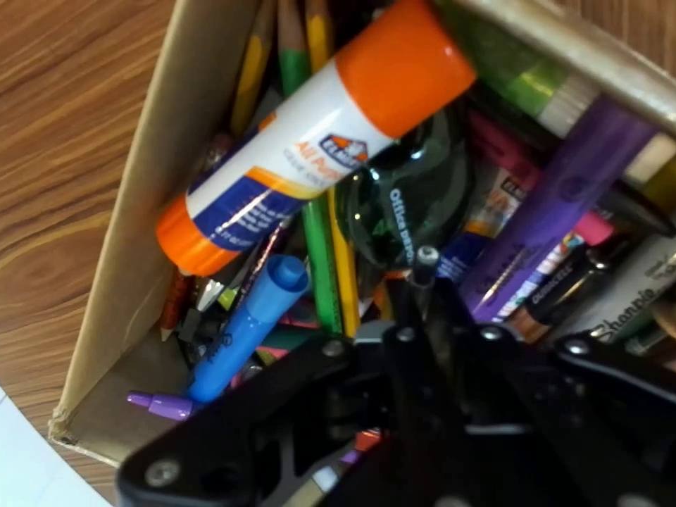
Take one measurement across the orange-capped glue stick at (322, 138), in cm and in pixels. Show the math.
Real span ≈ 9.8 cm
Edge pixels: (175, 264), (445, 33)
Span in pixels = sqrt((445 - 175)^2 + (264 - 33)^2) = 355 px
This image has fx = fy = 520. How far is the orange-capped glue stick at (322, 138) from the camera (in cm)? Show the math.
Depth = focal length * real span / span in pixels = 520 * 9.8 / 355 = 14.4 cm
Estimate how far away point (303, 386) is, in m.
0.106
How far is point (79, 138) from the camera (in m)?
0.260
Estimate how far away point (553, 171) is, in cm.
15.4
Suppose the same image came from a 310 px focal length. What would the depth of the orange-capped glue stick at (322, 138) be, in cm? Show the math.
Depth = focal length * real span / span in pixels = 310 * 9.8 / 355 = 8.6 cm
